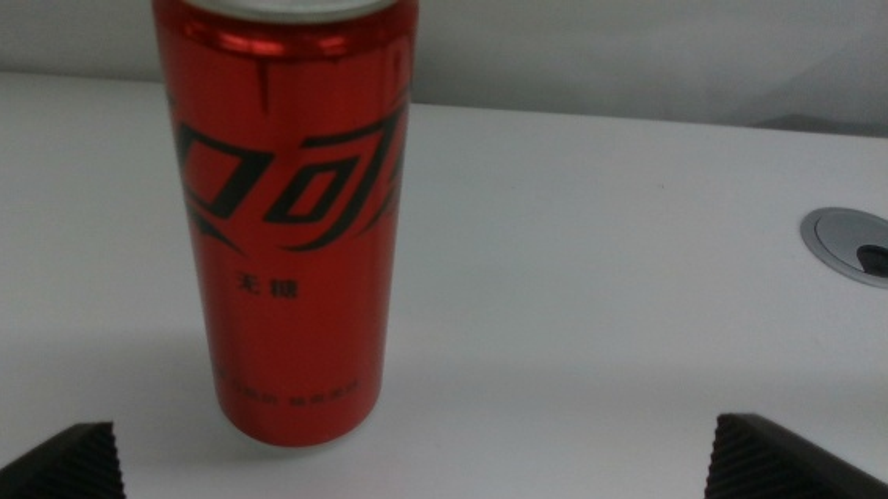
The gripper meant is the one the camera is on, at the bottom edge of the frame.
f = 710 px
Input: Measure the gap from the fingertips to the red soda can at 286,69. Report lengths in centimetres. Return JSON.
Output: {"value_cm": 7.9}
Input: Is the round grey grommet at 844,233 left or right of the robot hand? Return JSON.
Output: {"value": "right"}
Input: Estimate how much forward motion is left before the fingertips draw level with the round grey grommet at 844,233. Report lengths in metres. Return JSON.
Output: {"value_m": 0.229}
